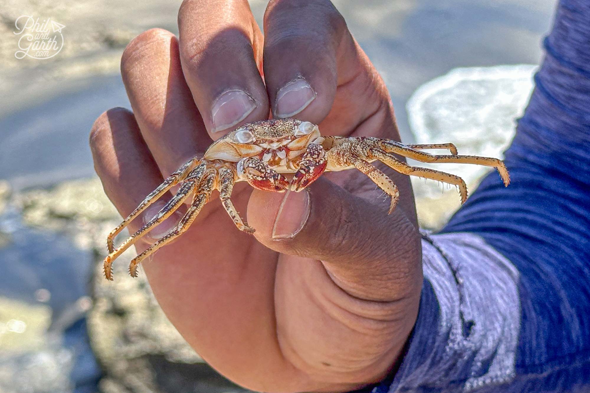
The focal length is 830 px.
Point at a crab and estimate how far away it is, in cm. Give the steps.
Location: (275, 166)
Edges: (109, 233), (499, 160)
Size in pixels = sqrt((499 - 109)**2 + (233 - 160)**2) = 397 px
Actual size ~ 9.9 cm
Depth = focal length * actual size / size in pixels = 830 * 9.9 / 397 = 20.7 cm
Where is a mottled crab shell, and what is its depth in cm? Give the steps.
Location: (263, 140)
Edges: (205, 151), (318, 129)
Size in pixels = sqrt((318 - 205)**2 + (151 - 129)**2) = 115 px
Actual size ~ 2.9 cm
Depth = focal length * actual size / size in pixels = 830 * 2.9 / 115 = 20.9 cm
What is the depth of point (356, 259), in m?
0.196
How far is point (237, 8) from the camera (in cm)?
22.3
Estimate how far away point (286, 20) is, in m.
0.220
